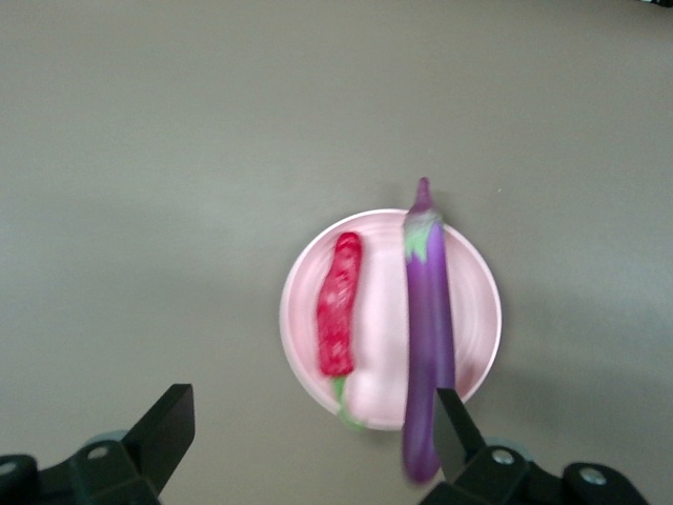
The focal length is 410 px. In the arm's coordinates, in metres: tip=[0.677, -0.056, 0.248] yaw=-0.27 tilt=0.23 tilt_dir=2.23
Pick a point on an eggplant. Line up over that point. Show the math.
Eggplant: pixel (429, 326)
Going straight down, the gripper lands at: (375, 331)
Error right in the image ~ 0.050 m
Error up in the image ~ 0.013 m
Image right, in the arm's axes = (cos(yaw), sin(yaw)) = (cos(-0.27), sin(-0.27)) = (0.964, -0.267)
Image up, in the arm's axes = (-sin(yaw), cos(yaw)) = (0.267, 0.964)
Move = error right * image right + error up * image up = 0.050 * (0.964, -0.267) + 0.013 * (0.267, 0.964) = (0.052, -0.001) m
Target = tip + move = (0.677, -0.056) + (0.052, -0.001) = (0.729, -0.057) m
Length of the move = sqrt(0.052**2 + (-0.001)**2) = 0.052 m
Lined up before moving (within 0.02 m)? 0.052 >= 0.02, so no
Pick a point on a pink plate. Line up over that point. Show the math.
Pink plate: pixel (379, 316)
Going straight down, the gripper lands at: (375, 331)
Error right in the image ~ 0.004 m
Error up in the image ~ 0.015 m
Image right, in the arm's axes = (cos(yaw), sin(yaw)) = (cos(-0.27), sin(-0.27)) = (0.964, -0.267)
Image up, in the arm's axes = (-sin(yaw), cos(yaw)) = (0.267, 0.964)
Move = error right * image right + error up * image up = 0.004 * (0.964, -0.267) + 0.015 * (0.267, 0.964) = (0.008, 0.013) m
Target = tip + move = (0.677, -0.056) + (0.008, 0.013) = (0.685, -0.043) m
Length of the move = sqrt(0.008**2 + 0.013**2) = 0.015 m
Lined up before moving (within 0.02 m)? 0.015 < 0.02, so yes
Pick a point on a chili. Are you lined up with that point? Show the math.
Chili: pixel (339, 305)
Going straight down, the gripper lands at: (375, 331)
Error right in the image ~ -0.031 m
Error up in the image ~ 0.028 m
Image right, in the arm's axes = (cos(yaw), sin(yaw)) = (cos(-0.27), sin(-0.27)) = (0.964, -0.267)
Image up, in the arm's axes = (-sin(yaw), cos(yaw)) = (0.267, 0.964)
Move = error right * image right + error up * image up = -0.031 * (0.964, -0.267) + 0.028 * (0.267, 0.964) = (-0.022, 0.035) m
Target = tip + move = (0.677, -0.056) + (-0.022, 0.035) = (0.655, -0.021) m
Length of the move = sqrt((-0.022)**2 + 0.035**2) = 0.041 m
Lined up (within 0.02 m)? 0.041 >= 0.02, so no
